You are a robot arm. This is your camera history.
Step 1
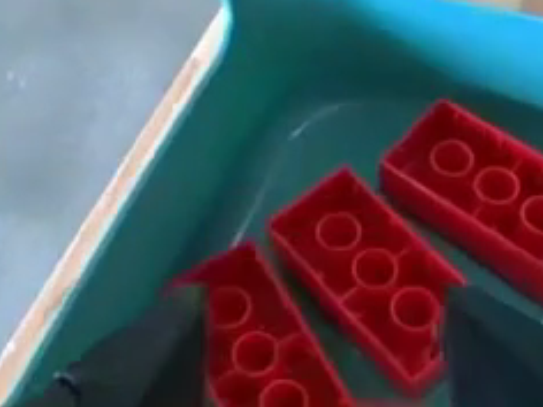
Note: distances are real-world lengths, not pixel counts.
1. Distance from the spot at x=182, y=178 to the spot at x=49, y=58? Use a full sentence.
The real-world distance between the spot at x=49, y=58 and the spot at x=182, y=178 is approximately 1290mm.
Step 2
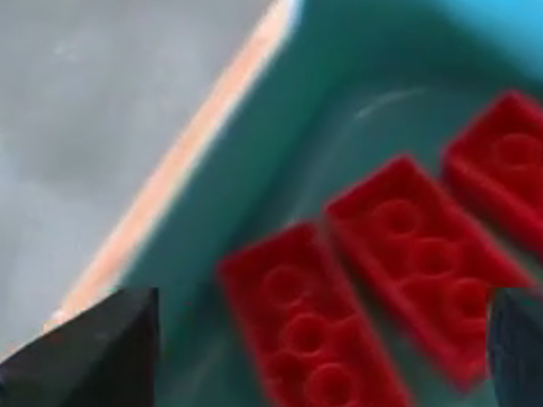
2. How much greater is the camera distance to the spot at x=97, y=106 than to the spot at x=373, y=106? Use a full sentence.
Subtracting the depth of the spot at x=373, y=106 from that of the spot at x=97, y=106 gives 1086mm.
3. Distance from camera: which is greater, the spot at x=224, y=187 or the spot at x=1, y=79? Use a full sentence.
Between the spot at x=224, y=187 and the spot at x=1, y=79, the one lying at greater depth is the spot at x=1, y=79.
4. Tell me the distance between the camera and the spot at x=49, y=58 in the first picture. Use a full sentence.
The camera is separated from the spot at x=49, y=58 in the first picture by 1419mm.
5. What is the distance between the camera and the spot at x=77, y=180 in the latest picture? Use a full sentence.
The distance between the lens and the spot at x=77, y=180 in the latest picture is 1269mm.
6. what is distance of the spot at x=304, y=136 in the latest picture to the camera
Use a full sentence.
The camera sees the spot at x=304, y=136 in the latest picture at a depth of 246mm.
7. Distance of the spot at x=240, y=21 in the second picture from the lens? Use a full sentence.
The spot at x=240, y=21 in the second picture sits 1396mm from the camera.
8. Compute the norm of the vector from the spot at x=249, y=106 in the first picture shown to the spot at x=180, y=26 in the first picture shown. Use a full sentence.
The segment joining the spot at x=249, y=106 in the first picture shown and the spot at x=180, y=26 in the first picture shown has a length of 1224mm.
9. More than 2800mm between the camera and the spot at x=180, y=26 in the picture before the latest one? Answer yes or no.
No
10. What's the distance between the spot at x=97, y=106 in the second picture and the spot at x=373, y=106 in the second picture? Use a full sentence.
Measured in 3D, the distance from the spot at x=97, y=106 in the second picture to the spot at x=373, y=106 in the second picture is 1149mm.
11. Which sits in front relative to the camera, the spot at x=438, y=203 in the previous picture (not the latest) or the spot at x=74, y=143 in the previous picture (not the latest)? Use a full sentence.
Comparing how far the spot at x=438, y=203 in the previous picture (not the latest) and the spot at x=74, y=143 in the previous picture (not the latest) are from the camera, the nearer is the spot at x=438, y=203 in the previous picture (not the latest).
